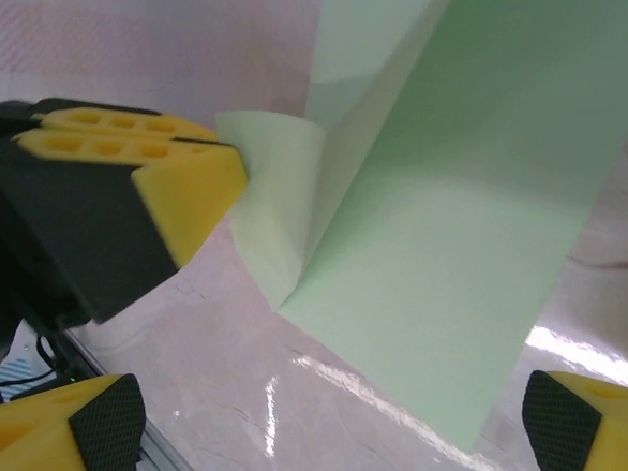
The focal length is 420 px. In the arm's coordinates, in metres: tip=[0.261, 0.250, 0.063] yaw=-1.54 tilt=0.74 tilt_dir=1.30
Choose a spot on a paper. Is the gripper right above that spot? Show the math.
Paper: pixel (428, 281)
Where the gripper would land: (445, 312)
Error right in the image ≈ -0.007 m
Error up in the image ≈ 0.009 m
Image right, in the arm's axes = (cos(yaw), sin(yaw)) = (cos(-1.54), sin(-1.54)) = (0.031, -1.000)
Image up, in the arm's axes = (-sin(yaw), cos(yaw)) = (1.000, 0.031)
Move = error right × image right + error up × image up = -0.007 × (0.031, -1.000) + 0.009 × (1.000, 0.031) = (0.009, 0.007) m
Goal = tip + move = (0.261, 0.250) + (0.009, 0.007) = (0.270, 0.257) m
Length of the move = √(0.009² + 0.007²) = 0.011 m
Lined up (within 0.02 m)? 0.011 < 0.02, so yes
